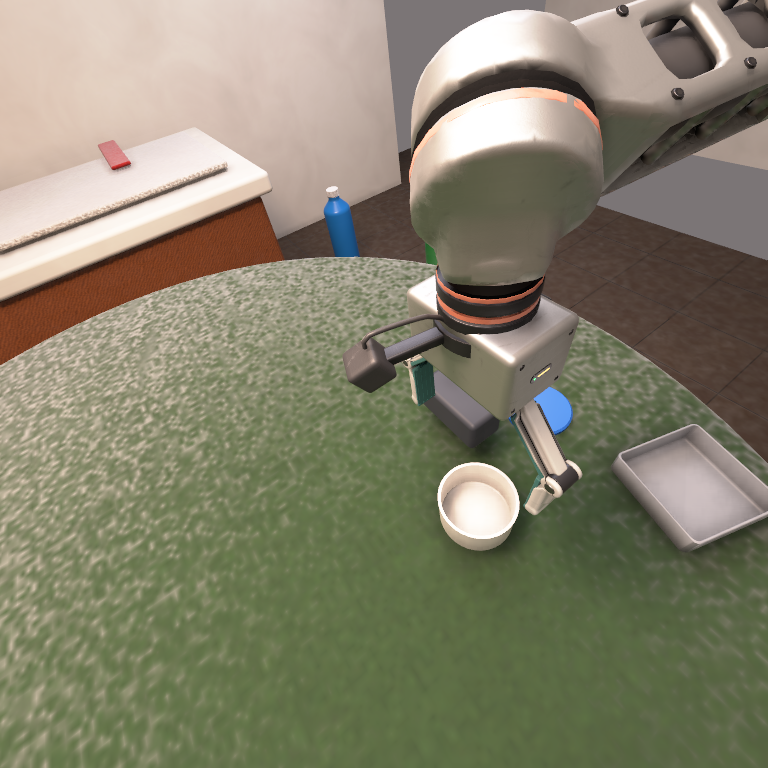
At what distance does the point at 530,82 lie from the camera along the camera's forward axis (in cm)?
13.8

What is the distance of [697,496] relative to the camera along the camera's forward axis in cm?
50.0

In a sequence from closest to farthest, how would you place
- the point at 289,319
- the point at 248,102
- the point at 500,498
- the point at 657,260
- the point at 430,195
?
the point at 430,195
the point at 500,498
the point at 289,319
the point at 657,260
the point at 248,102

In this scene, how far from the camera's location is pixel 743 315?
1706mm

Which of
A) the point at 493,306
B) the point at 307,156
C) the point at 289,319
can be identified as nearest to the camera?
the point at 493,306

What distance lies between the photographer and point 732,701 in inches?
14.75

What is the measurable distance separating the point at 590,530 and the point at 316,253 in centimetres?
246.9

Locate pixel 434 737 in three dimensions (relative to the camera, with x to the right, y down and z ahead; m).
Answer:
(0.052, 0.366, 0.387)

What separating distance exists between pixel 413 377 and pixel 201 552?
42.2 cm

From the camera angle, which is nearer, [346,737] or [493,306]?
[493,306]

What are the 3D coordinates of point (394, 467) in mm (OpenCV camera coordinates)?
(17, 132, 592)

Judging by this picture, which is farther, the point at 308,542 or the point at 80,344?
the point at 80,344

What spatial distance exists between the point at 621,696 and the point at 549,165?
50.9 centimetres

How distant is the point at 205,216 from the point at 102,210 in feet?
1.113

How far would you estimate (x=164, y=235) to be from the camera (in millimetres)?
1376

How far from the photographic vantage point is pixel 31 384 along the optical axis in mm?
849

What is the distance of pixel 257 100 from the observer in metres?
2.235

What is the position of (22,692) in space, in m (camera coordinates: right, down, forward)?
(-0.447, 0.382, 0.464)

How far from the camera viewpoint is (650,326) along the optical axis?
1740 mm

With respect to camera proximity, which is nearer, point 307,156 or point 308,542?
point 308,542

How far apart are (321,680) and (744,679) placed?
0.445 meters

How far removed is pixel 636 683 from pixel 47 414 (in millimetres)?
1068

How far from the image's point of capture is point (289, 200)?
8.794 feet
